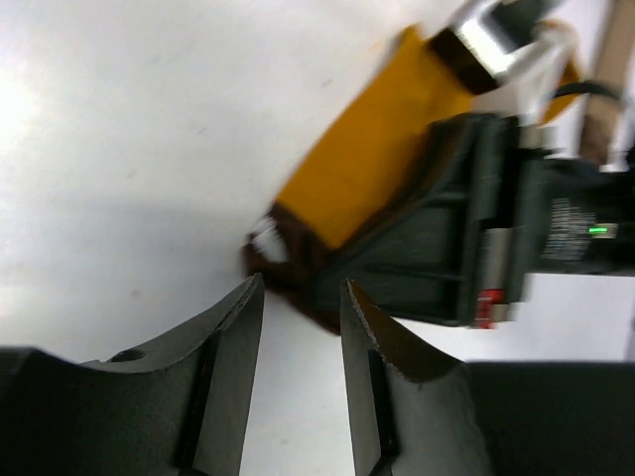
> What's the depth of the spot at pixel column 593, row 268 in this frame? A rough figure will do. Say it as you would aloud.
One hundred ninety-five millimetres
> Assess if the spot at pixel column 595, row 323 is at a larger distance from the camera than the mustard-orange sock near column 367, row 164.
Yes
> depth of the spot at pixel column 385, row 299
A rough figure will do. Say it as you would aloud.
One hundred ninety-nine millimetres
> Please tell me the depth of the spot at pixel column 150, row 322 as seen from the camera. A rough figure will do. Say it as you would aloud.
One hundred seventy-three millimetres
